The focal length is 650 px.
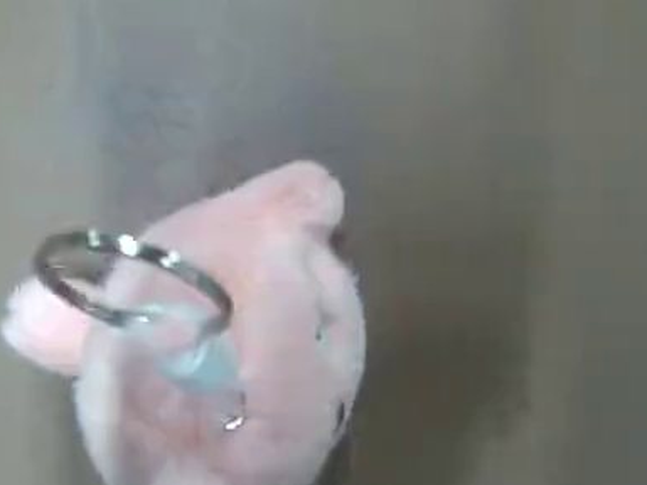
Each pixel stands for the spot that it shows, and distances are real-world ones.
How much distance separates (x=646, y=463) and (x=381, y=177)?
0.408 feet

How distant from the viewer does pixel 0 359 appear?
0.188 meters

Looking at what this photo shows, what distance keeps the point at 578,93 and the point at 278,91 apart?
89 mm

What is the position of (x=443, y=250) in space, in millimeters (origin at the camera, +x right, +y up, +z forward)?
(36, -3, 201)

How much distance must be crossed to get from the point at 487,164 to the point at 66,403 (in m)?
0.146

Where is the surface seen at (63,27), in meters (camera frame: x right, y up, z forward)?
(-0.075, 0.062, 0.188)

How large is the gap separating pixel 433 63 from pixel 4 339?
0.152 m

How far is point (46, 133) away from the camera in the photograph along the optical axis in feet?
0.616

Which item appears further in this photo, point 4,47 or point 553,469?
point 553,469

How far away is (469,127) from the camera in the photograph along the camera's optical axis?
0.201 meters

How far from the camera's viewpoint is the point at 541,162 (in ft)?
0.667

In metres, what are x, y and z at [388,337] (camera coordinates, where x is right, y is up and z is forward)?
(0.020, -0.029, 0.200)

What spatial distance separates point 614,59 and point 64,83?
161mm

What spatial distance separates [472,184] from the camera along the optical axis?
0.201 m

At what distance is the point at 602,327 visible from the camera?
8.14 inches

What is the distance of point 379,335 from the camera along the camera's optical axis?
20.0cm

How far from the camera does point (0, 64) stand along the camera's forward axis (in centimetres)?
18.6

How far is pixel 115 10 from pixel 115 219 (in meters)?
0.060

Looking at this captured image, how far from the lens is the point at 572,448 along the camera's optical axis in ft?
0.679
